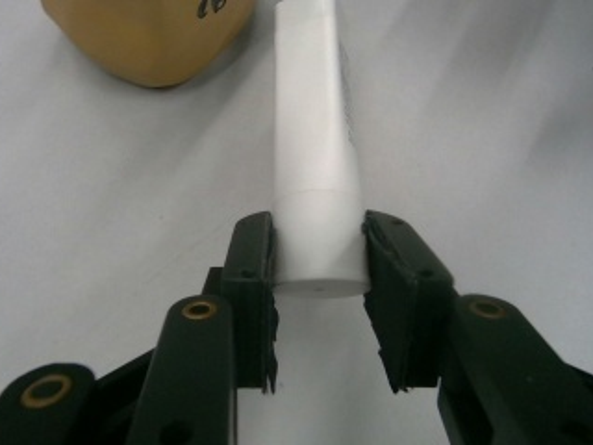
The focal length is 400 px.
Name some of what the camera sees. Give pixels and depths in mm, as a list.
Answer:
- white tube (314, 156): 86 mm

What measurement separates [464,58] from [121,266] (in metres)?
0.167

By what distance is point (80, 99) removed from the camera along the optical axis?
150 millimetres

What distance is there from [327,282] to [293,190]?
0.020 meters

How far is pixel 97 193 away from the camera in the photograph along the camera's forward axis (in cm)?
14.0

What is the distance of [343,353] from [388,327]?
2.41 inches

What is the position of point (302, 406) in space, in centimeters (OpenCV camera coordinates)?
(0.2, 5.9, 12.8)

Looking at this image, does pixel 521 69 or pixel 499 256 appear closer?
pixel 499 256

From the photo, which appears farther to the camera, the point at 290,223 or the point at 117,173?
the point at 117,173

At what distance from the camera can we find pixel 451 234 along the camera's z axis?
15.3 centimetres

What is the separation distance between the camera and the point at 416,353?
71 mm

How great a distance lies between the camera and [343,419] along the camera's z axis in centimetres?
12.8

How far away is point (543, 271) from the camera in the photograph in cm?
15.4

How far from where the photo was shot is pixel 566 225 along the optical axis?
0.161m

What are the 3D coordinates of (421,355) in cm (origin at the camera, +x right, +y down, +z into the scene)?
(2.2, 2.3, 7.1)

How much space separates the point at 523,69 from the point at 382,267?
6.12 inches

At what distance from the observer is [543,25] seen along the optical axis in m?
0.194

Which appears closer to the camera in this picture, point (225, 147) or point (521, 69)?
point (225, 147)
